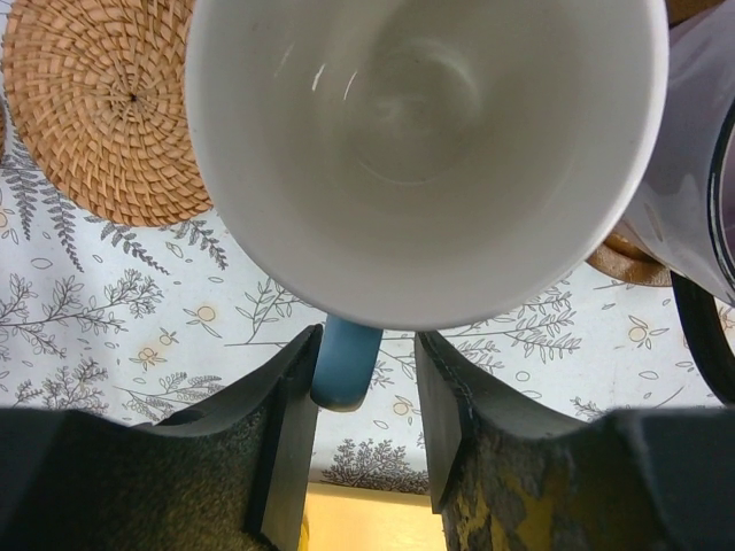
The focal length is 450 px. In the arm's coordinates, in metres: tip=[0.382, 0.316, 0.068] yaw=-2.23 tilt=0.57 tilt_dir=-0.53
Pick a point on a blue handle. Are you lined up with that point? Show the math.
Blue handle: at (346, 362)
Where the gripper would land: (369, 336)
Error right in the picture ≈ -0.001 m
Error up in the picture ≈ 0.012 m (measured parallel to the ground, though from here the point appears below the landing spot)
Picture right, in the arm's axes = (cos(yaw), sin(yaw)) = (cos(-2.23), sin(-2.23)) = (-0.612, -0.790)
Picture up, in the arm's axes = (-sin(yaw), cos(yaw)) = (0.790, -0.612)
Move = error right × picture right + error up × picture up = -0.001 × (-0.612, -0.790) + 0.012 × (0.790, -0.612) = (0.010, -0.007) m
Goal = tip + move = (0.382, 0.316) + (0.010, -0.007) = (0.392, 0.309) m
Length of the move = √(0.010² + (-0.007)²) = 0.012 m
Lined up (within 0.02 m)? 0.012 < 0.02, so yes
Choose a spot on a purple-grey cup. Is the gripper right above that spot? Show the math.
Purple-grey cup: at (694, 172)
Where the gripper would land: (369, 336)
Error right in the picture ≈ 0.076 m
Error up in the picture ≈ 0.056 m
Picture right, in the arm's axes = (cos(yaw), sin(yaw)) = (cos(-2.23), sin(-2.23)) = (-0.612, -0.790)
Picture up, in the arm's axes = (-sin(yaw), cos(yaw)) = (0.790, -0.612)
Move = error right × picture right + error up × picture up = 0.076 × (-0.612, -0.790) + 0.056 × (0.790, -0.612) = (-0.002, -0.094) m
Goal = tip + move = (0.382, 0.316) + (-0.002, -0.094) = (0.380, 0.222) m
Length of the move = √((-0.002)² + (-0.094)²) = 0.094 m
Lined up (within 0.02 m)? 0.094 ≥ 0.02, so no
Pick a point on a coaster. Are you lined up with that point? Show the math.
Coaster: at (626, 263)
Where the gripper would land: (369, 336)
Error right in the picture ≈ 0.102 m
Error up in the picture ≈ 0.014 m
Picture right, in the arm's axes = (cos(yaw), sin(yaw)) = (cos(-2.23), sin(-2.23)) = (-0.612, -0.790)
Picture up, in the arm's axes = (-sin(yaw), cos(yaw)) = (0.790, -0.612)
Move = error right × picture right + error up × picture up = 0.102 × (-0.612, -0.790) + 0.014 × (0.790, -0.612) = (-0.051, -0.089) m
Goal = tip + move = (0.382, 0.316) + (-0.051, -0.089) = (0.331, 0.227) m
Length of the move = √((-0.051)² + (-0.089)²) = 0.103 m
Lined up (within 0.02 m)? 0.103 ≥ 0.02, so no
